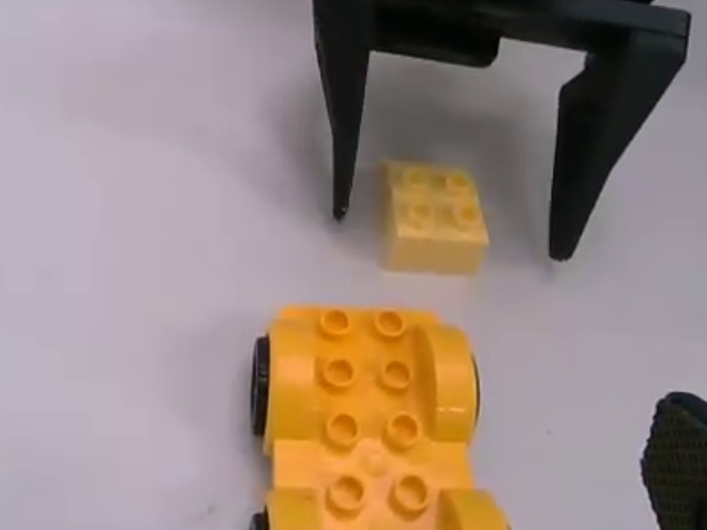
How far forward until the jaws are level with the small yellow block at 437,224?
~13.9 cm.
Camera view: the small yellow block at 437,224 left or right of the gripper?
Right.
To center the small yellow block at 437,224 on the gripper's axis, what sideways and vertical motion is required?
Right 4.4 cm and down 4.5 cm.
